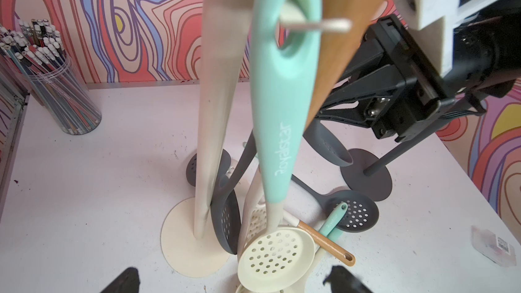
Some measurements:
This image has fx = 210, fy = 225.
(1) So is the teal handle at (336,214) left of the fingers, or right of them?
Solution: right
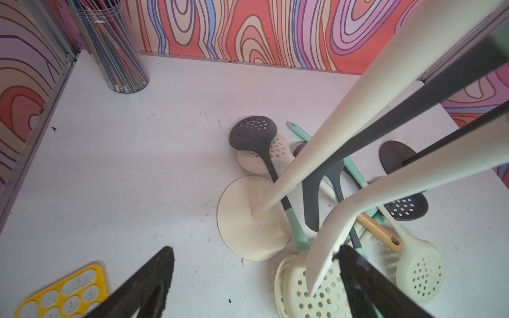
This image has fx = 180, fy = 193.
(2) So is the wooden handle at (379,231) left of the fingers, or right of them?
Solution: right
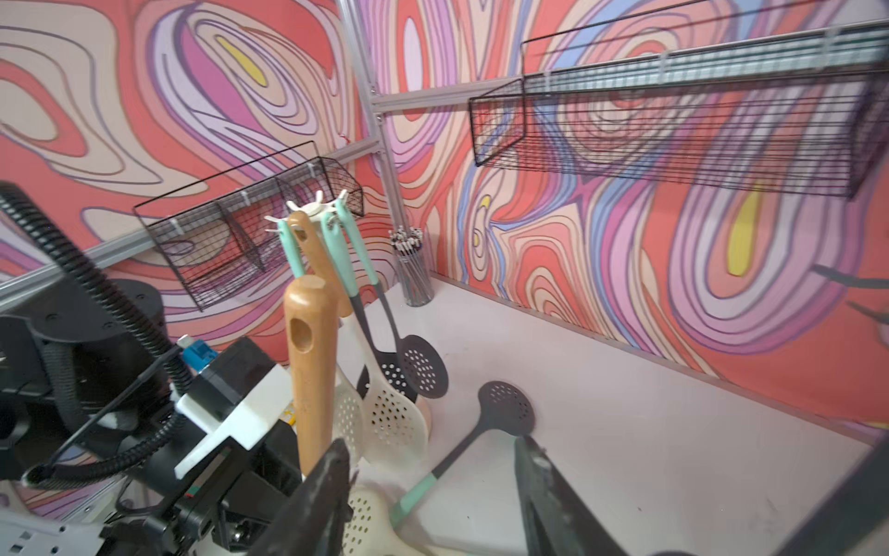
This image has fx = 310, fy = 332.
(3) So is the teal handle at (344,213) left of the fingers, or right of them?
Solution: left
